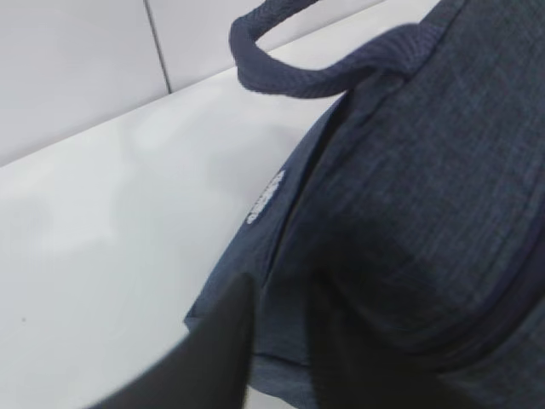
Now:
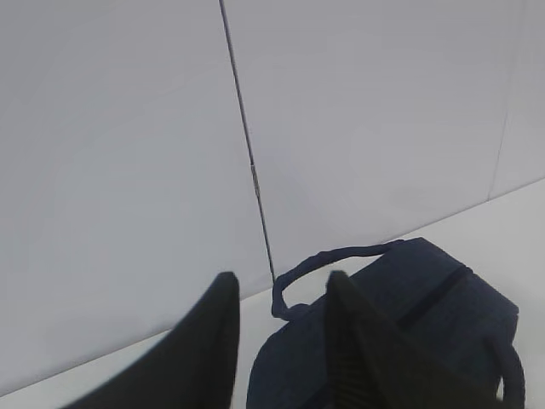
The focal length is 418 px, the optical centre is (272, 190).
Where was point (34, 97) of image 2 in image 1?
out of view
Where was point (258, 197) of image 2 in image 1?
out of view
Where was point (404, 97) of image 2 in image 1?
out of view
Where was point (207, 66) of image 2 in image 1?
out of view
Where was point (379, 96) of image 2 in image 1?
out of view
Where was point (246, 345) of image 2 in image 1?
[177, 190]
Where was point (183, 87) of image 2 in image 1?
out of view
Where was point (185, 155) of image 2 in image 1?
out of view
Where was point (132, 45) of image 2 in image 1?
out of view
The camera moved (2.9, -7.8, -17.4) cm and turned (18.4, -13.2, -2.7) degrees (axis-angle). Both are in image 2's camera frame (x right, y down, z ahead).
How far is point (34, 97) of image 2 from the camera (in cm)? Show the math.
Same point in image 1: out of view, so can't triangulate
Estimated depth ≈ 31.7 cm
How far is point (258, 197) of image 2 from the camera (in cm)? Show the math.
Same point in image 1: out of view, so can't triangulate
Estimated depth ≈ 46.1 cm
